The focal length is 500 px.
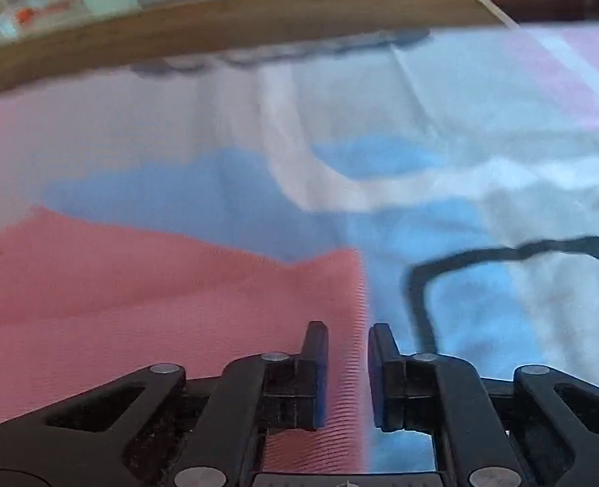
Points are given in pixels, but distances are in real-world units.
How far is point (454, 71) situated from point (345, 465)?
0.285 m

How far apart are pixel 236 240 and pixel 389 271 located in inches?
2.87

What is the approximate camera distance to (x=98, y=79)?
15.17 inches

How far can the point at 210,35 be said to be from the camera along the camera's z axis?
1381mm

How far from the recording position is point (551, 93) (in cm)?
29.7

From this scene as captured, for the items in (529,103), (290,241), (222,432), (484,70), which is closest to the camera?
(222,432)

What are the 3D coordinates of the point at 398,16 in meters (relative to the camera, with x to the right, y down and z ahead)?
(0.287, -0.676, 1.359)

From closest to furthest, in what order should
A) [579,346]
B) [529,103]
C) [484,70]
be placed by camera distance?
[579,346] → [529,103] → [484,70]

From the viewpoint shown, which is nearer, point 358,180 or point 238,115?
point 358,180

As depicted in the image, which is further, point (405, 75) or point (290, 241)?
point (405, 75)

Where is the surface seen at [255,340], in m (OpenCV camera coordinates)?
(-0.016, 0.034, 0.174)

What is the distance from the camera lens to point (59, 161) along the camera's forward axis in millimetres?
304

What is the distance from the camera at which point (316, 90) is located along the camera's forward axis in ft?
1.067

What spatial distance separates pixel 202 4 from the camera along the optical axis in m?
1.639

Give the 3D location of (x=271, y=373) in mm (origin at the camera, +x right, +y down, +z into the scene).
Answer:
(-6, 26, 97)

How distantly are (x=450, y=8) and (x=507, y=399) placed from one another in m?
1.554

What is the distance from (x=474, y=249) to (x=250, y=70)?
0.229 meters

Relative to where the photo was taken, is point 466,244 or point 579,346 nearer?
point 579,346

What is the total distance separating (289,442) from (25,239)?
0.625 feet

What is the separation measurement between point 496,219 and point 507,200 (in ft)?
0.053

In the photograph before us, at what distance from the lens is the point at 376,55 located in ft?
1.162

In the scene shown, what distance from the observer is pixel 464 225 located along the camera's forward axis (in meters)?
0.223

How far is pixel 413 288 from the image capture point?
20.3 cm
